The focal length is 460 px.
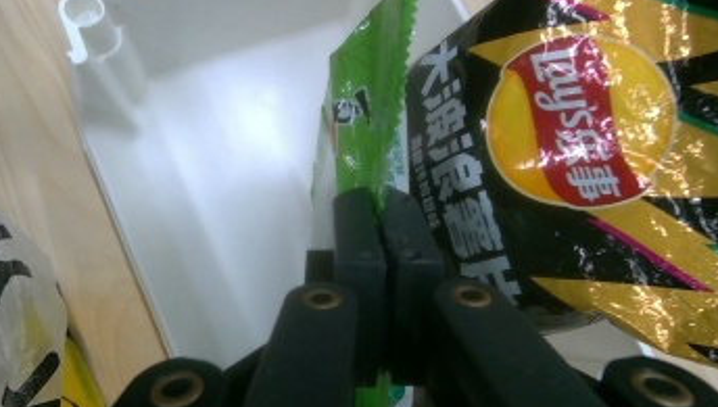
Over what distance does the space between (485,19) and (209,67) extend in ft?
0.594

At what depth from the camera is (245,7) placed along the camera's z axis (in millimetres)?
252

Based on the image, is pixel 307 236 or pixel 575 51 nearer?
pixel 575 51

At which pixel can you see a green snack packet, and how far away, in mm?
(362, 120), 124 mm

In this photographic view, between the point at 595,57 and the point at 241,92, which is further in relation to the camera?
the point at 241,92

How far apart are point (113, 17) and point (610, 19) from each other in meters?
0.212

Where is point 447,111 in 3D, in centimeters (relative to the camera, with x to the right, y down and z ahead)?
(3.4, -3.6, 17.9)

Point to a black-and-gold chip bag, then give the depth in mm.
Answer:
(600, 142), 151 mm

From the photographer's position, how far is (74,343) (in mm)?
232

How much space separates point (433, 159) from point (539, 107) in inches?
1.72

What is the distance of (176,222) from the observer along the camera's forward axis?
0.258m

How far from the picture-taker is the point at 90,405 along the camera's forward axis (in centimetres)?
21.9

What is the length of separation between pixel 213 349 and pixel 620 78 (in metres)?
0.228

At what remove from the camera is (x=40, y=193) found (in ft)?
0.800

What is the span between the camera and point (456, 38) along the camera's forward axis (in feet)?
0.598

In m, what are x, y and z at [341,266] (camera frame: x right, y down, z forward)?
(-0.003, 0.010, 0.076)

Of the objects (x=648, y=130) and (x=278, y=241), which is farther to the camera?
(x=278, y=241)

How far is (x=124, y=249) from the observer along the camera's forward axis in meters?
0.249

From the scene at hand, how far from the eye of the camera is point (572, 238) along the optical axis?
151 millimetres
